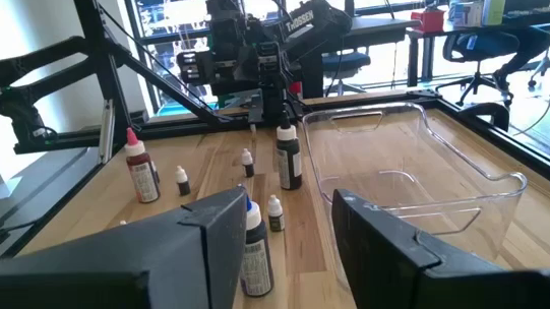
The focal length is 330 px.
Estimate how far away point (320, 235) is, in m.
0.403
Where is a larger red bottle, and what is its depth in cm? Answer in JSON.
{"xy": [139, 163], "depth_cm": 49.2}
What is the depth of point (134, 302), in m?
0.036
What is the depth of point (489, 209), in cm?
39.1
